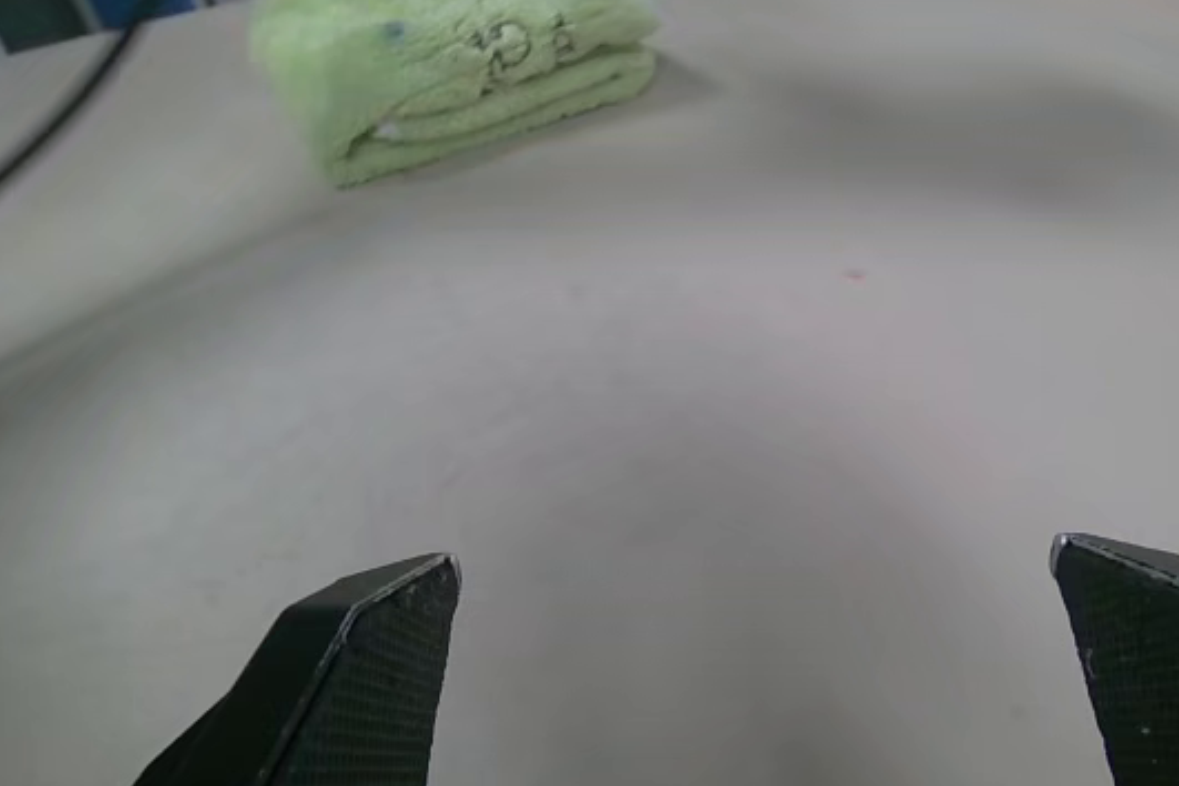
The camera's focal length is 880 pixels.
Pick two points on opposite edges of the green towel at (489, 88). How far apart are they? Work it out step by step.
Actual size ≈ 16.3 cm
Endpoints: (276, 88), (642, 88)
Size in the image = 642 − 276 = 366 px
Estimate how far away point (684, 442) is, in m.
0.240
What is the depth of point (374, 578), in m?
0.090
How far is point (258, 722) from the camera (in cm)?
6.4
